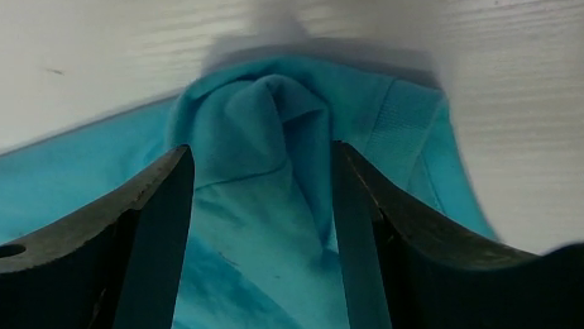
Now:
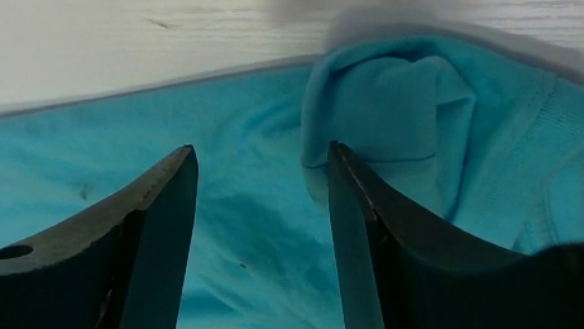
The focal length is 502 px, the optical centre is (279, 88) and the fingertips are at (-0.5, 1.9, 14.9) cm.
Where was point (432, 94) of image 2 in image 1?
[274, 111]
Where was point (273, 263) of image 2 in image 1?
[195, 287]
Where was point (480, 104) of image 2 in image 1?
[333, 113]
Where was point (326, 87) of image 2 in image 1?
[187, 117]
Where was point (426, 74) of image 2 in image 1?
[264, 93]
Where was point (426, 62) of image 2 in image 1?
[263, 82]
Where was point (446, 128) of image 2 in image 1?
[306, 139]
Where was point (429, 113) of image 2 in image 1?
[272, 129]
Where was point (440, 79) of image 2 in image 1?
[282, 95]
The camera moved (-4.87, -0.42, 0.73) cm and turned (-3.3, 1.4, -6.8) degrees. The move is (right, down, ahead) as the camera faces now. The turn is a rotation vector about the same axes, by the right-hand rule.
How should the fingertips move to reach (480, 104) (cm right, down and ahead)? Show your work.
Match in image 1: (333, 113)
Lens distortion: small
With the camera's turn undone = (333, 113) rotated by (3.3, -1.4, 6.8) degrees = (319, 90)
Disparity in x = 319 - 480 = -161 px
Pixels from centre = 319 - 279 = 40 px
Depth = (focal length * move right - pixels from centre * move ahead) / disparity = (502 * (-4.87) - 40 * 0.73) / (-161) = (-2444.74 - 29.2) / (-161) = -2473.94 / (-161) = 15.4 cm
Right of the camera = (x - centre x) * depth / focal length = (480 - 279) * 15.4 / 502 = 6.2 cm
Down from the camera = (y - centre y) * depth / focal length = (104 - 88) * 15.4 / 502 = 0.5 cm
Offset = (right, down, depth) - fingertips = (6.2, 0.5, 15.4) - (-0.5, 1.9, 14.9) = (6.7, -1.4, 0.5) cm
Is that point where the fingertips would close? no
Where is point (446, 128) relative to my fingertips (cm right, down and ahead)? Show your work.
Match in image 1: (306, 139)
Lens distortion: small
With the camera's turn undone = (306, 139) rotated by (3.3, -1.4, 6.8) degrees = (289, 112)
Disparity in x = 289 - 446 = -157 px
Pixels from centre = 289 - 279 = 10 px
Depth = (focal length * move right - pixels from centre * move ahead) / disparity = (502 * (-4.87) - 10 * 0.73) / (-157) = (-2444.74 - 7.3) / (-157) = -2452.04 / (-157) = 15.6 cm
Right of the camera = (x - centre x) * depth / focal length = (446 - 279) * 15.6 / 502 = 5.2 cm
Down from the camera = (y - centre y) * depth / focal length = (128 - 88) * 15.6 / 502 = 1.2 cm
Offset = (right, down, depth) - fingertips = (5.2, 1.2, 15.6) - (-0.5, 1.9, 14.9) = (5.7, -0.7, 0.7) cm
Is that point where the fingertips would close? no
